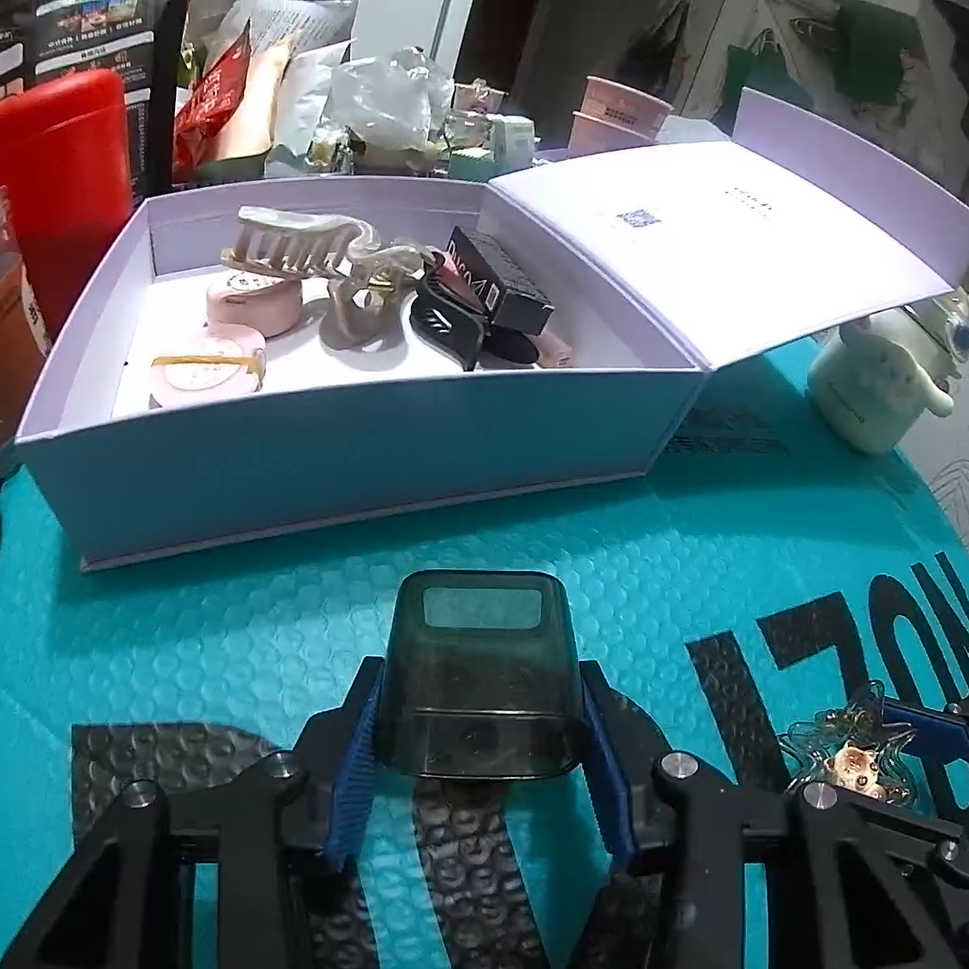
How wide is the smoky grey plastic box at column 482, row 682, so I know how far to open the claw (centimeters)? I'd put it at 4.2 centimeters.
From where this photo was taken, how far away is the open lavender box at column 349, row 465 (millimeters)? 138 millimeters or so.
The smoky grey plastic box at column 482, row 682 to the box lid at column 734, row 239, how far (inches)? 9.7 inches
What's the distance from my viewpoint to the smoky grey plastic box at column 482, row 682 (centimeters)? The camera is 9.7 centimeters from the smoky grey plastic box at column 482, row 682.
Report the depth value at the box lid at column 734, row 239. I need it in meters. Approximately 0.192 meters.
